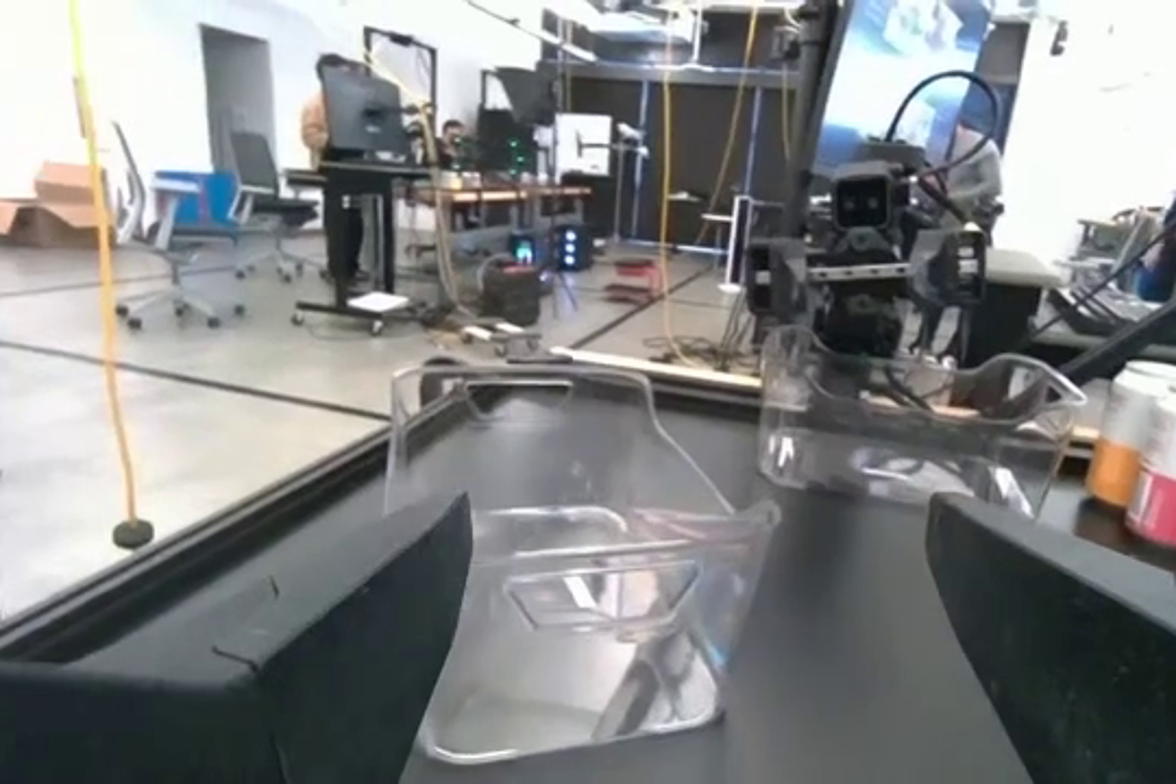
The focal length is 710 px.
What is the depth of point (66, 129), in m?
4.798
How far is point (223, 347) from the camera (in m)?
4.248
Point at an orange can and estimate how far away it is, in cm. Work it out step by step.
Location: (1144, 382)
Endpoints: (1091, 493), (1166, 365)
Apparent size = sqrt((1166 - 1091)^2 + (493 - 365)^2) = 148 px
Physical size ≈ 12.6 cm
Depth = focal length * physical size / apparent size = 710 * 12.6 / 148 = 60.4 cm
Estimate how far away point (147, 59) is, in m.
4.608
